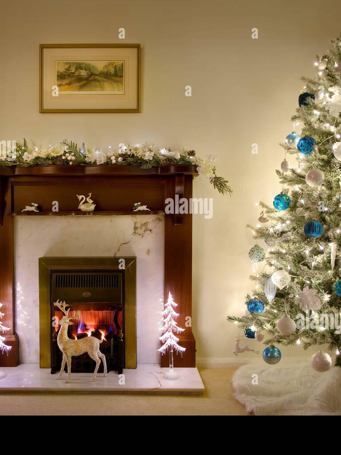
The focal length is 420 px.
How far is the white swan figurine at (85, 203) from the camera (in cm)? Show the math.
Endpoints: (89, 192), (89, 212)
Actual size ≈ 15.9 cm
Size in the image = 212 - 192 = 20 px
Distance = focal length * actual size / size in the image = 420 * 15.9 / 20 = 333.9 cm
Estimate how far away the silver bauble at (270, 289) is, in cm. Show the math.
Endpoints: (271, 277), (268, 302)
Actual size ≈ 17.5 cm
Size in the image = sqrt((271 - 268)^2 + (302 - 277)^2) = 25 px
Distance = focal length * actual size / size in the image = 420 * 17.5 / 25 = 294.0 cm
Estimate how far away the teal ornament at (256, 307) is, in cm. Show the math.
Endpoints: (246, 305), (264, 305)
Actual size ≈ 13.1 cm
Size in the image = 264 - 246 = 18 px
Distance = focal length * actual size / size in the image = 420 * 13.1 / 18 = 305.7 cm
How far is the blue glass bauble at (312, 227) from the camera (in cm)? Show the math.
Endpoints: (303, 228), (323, 228)
Actual size ≈ 13.0 cm
Size in the image = 323 - 303 = 20 px
Distance = focal length * actual size / size in the image = 420 * 13.0 / 20 = 273.0 cm
